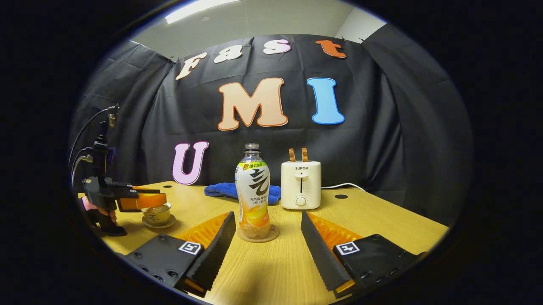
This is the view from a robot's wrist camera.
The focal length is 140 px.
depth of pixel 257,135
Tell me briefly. The photo places pixel 257,135 at a depth of 0.704 m.
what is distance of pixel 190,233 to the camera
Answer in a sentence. From where the picture was taken, pixel 190,233 is about 0.085 m away.
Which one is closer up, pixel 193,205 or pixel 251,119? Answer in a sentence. Comparing pixel 193,205 and pixel 251,119, the smaller distance from the camera belongs to pixel 193,205.
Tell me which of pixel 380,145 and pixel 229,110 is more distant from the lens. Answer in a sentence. Between pixel 380,145 and pixel 229,110, the greater distance from the camera belongs to pixel 229,110.
